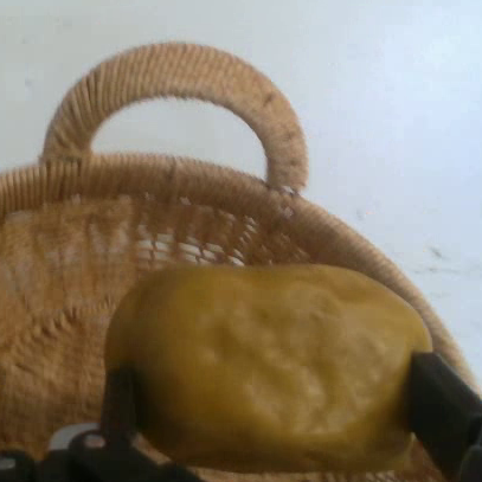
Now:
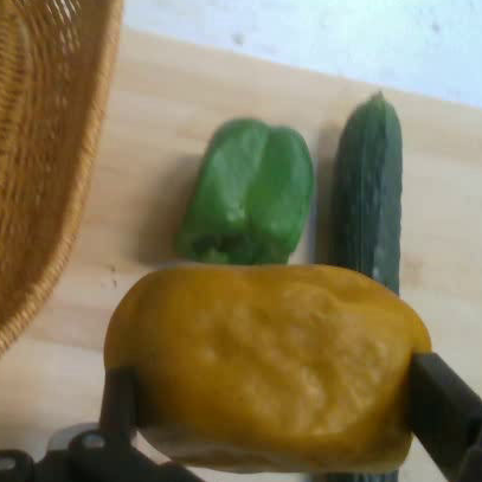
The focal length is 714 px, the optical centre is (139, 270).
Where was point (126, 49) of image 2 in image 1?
hidden
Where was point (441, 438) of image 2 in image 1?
on the gripper
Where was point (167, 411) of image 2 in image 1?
moved
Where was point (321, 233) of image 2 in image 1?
out of view
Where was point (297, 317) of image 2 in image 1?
moved
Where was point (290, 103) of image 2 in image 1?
out of view
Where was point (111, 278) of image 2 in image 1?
out of view
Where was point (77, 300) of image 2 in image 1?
out of view
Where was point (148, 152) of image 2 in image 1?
out of view
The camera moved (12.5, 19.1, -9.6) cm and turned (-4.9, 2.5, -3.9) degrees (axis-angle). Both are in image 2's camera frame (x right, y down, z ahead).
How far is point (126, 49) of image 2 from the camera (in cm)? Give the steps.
In image 1: hidden, so can't triangulate
Depth ≈ 45.5 cm
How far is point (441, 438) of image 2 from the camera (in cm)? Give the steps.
In image 1: it moves with the camera, so can't triangulate
Depth ≈ 15.6 cm
